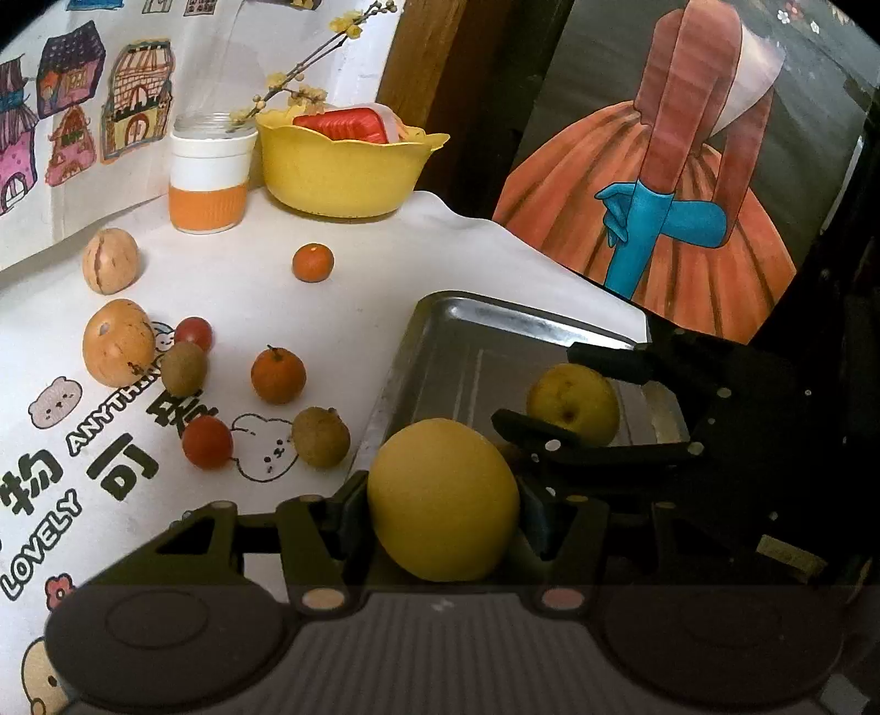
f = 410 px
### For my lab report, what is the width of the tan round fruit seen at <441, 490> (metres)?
0.046

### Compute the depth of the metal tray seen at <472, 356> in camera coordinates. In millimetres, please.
278

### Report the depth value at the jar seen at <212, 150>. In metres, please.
0.255

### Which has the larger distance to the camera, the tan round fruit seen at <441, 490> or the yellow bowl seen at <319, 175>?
yellow bowl

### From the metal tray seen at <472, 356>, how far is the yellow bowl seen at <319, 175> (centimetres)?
22.2

